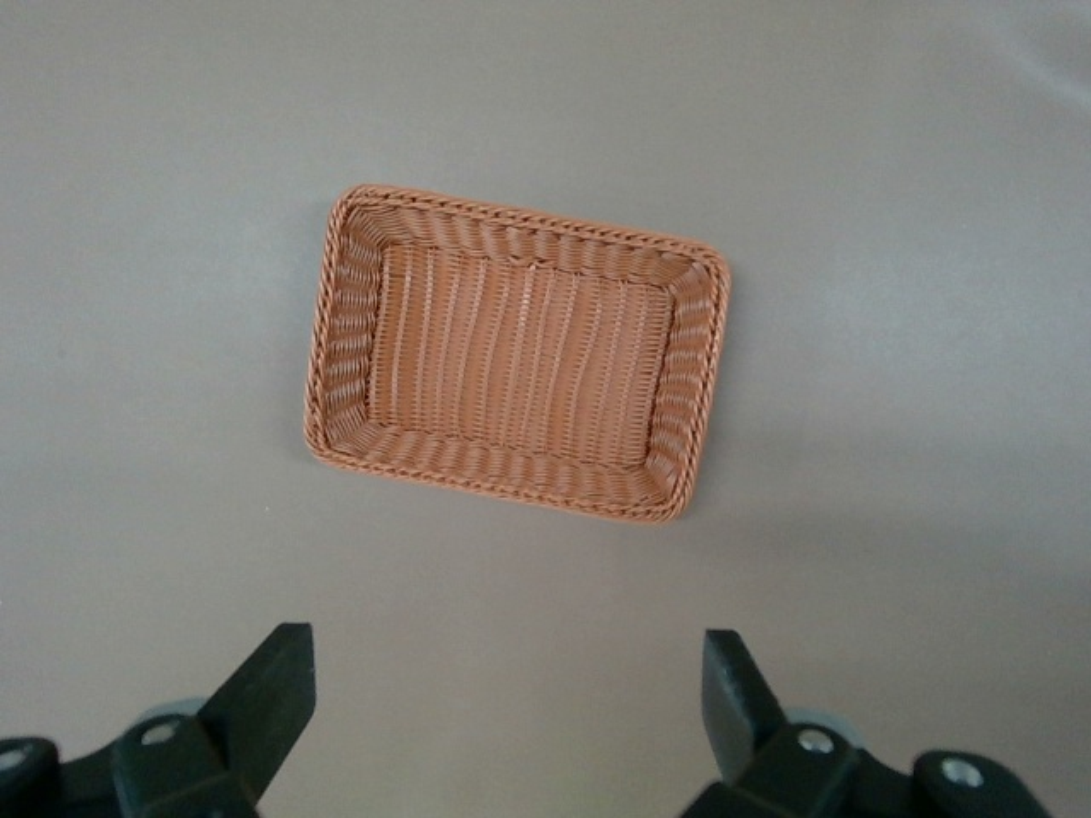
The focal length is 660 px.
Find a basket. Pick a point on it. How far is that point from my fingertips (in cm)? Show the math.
Where the fingertips would meet: pixel (509, 666), depth: about 16.4 cm
Basket: pixel (508, 353), depth: about 62.4 cm
Forward = object depth - fingertip depth = 62.4 - 16.4 = 46.0 cm
Right of the fingertips: about -2.9 cm
Down from the fingertips: about -12.1 cm
Straight-line distance = sqrt(forward^2 + right^2 + down^2) = sqrt(46.0^2 + (-2.9)^2 + (-12.1)^2) = 47.7 cm
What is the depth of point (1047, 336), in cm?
61.1
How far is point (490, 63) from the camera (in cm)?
60.1
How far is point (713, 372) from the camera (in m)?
0.560
